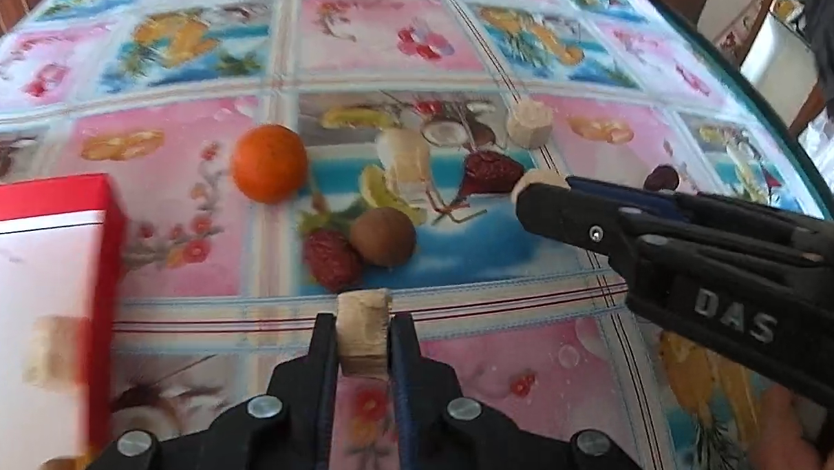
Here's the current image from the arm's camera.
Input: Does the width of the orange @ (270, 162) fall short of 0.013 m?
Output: no
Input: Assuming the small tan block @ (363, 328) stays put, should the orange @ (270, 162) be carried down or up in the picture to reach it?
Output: down
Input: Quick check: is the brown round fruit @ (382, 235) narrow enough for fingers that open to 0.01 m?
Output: no
